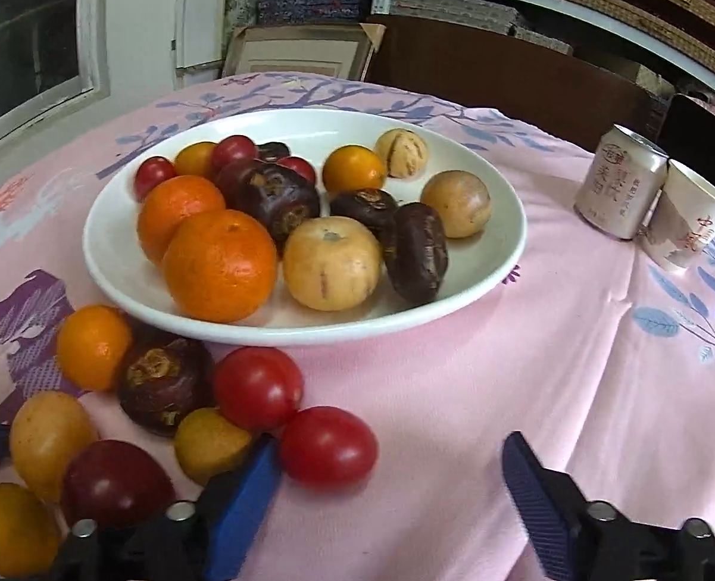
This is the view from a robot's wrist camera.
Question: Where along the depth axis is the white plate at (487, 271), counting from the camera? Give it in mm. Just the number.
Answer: 150

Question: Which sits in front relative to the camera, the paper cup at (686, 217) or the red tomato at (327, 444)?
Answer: red tomato

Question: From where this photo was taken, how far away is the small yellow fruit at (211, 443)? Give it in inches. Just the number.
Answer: 3.9

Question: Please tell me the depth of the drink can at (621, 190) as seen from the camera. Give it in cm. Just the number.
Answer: 23.1

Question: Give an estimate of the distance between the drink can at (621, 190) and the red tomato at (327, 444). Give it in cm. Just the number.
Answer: 28.4

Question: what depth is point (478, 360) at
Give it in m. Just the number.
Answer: 0.152

